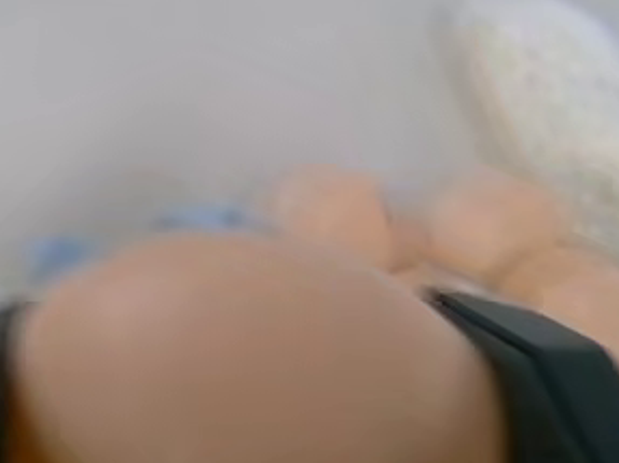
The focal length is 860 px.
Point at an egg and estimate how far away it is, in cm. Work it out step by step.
Position in the image: (257, 444)
Opposite edges: (11, 441), (503, 441)
Apparent span = 503 - 11 = 492 px
Real span ≈ 4.5 cm
Depth = focal length * real span / apparent span = 860 * 4.5 / 492 = 7.9 cm
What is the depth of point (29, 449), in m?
0.078
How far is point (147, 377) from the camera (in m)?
0.075
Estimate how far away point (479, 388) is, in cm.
8.0
